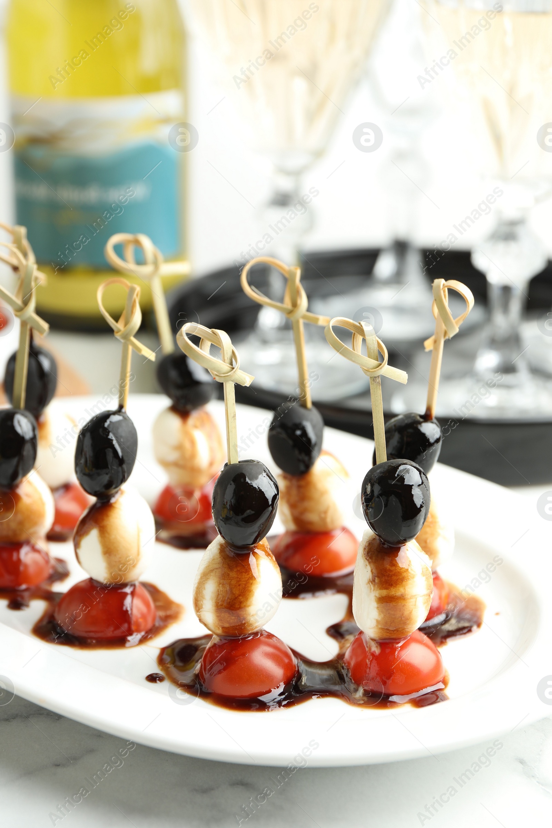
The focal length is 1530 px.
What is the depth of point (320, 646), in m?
0.412
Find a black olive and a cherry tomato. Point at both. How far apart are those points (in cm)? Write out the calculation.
Black olive: at (245, 503), depth ≈ 37.4 cm
Cherry tomato: at (395, 665), depth ≈ 38.7 cm
Gap across the image ≈ 5.6 cm
Depth gap = 38.7 - 37.4 = 1.3 cm
Straight-line distance = √(gap across the image² + depth gap²) = √(5.6² + 1.3²) = 5.7 cm
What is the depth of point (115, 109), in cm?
65.0
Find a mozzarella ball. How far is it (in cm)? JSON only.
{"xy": [391, 589], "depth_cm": 38.0}
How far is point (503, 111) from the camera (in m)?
0.543
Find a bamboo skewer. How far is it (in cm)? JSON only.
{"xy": [291, 312], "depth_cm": 42.7}
